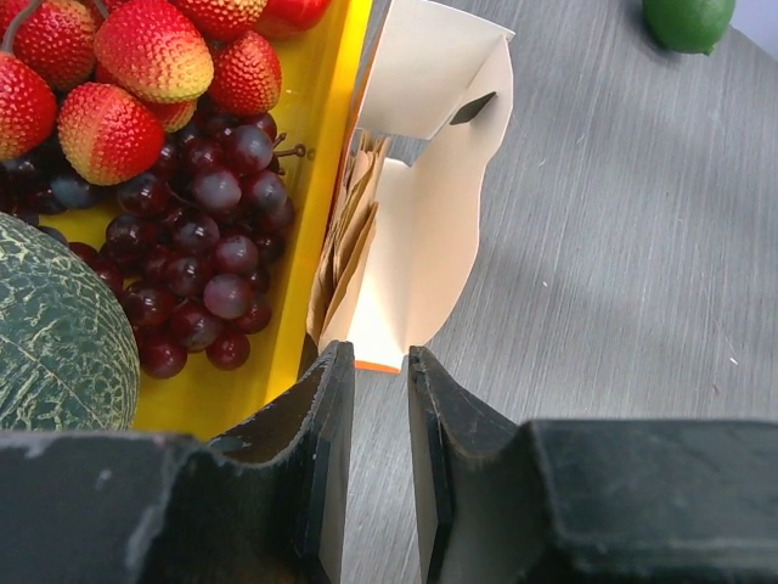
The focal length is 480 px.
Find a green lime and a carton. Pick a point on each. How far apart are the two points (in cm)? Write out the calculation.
Green lime: at (685, 24), depth ≈ 40.9 cm
Carton: at (401, 246), depth ≈ 30.4 cm
Gap across the image ≈ 32.0 cm
Depth gap = 40.9 - 30.4 = 10.5 cm
Straight-line distance = √(gap across the image² + depth gap²) = √(32.0² + 10.5²) = 33.7 cm
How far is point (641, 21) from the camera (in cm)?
44.1
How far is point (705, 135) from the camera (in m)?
0.442
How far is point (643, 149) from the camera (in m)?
0.408
